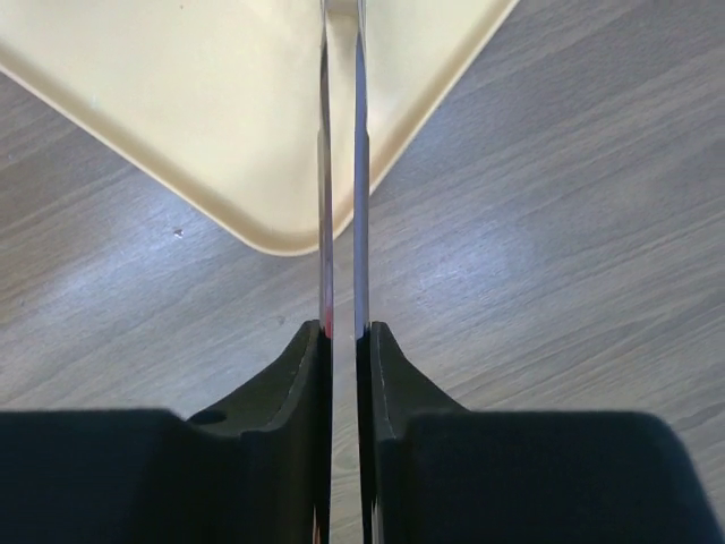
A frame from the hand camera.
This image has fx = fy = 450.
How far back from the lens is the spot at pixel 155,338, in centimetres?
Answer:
23.5
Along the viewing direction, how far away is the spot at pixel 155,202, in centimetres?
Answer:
21.8
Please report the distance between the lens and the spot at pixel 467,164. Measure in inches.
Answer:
8.7
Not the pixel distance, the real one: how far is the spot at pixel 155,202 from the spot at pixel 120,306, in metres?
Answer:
0.059
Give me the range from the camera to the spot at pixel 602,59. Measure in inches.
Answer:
8.3
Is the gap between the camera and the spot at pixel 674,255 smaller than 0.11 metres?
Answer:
No
